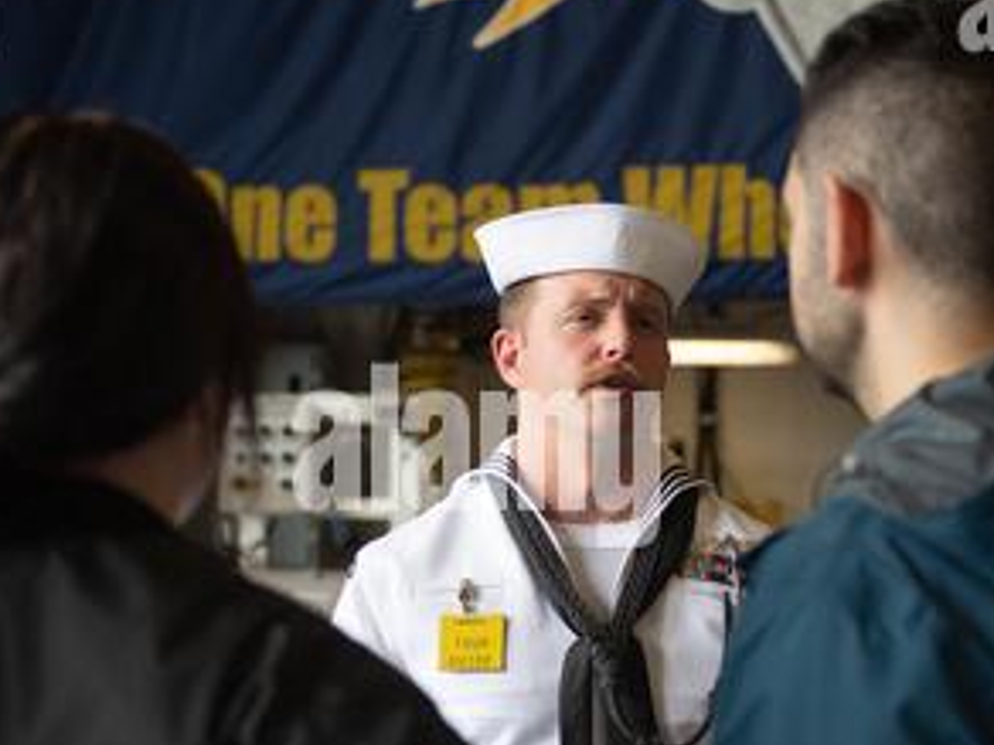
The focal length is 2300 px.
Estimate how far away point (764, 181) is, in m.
3.498
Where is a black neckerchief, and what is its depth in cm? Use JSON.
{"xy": [607, 654], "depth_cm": 240.8}
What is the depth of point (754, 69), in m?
3.493
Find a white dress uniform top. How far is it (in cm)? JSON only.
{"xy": [532, 668], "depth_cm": 247.7}
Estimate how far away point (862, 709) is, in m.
1.591
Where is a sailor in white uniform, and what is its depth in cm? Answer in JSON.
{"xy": [573, 580], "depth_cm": 249.6}
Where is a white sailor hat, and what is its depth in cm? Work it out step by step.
Position in the image: (594, 246)
Opposite edges: (478, 239), (702, 253)
Apparent size = √((702 - 478)² + (253 - 239)²) = 224 px
True size ≈ 25.9 cm
Depth = focal length · true size / apparent size = 2300 · 25.9 / 224 = 265.9 cm
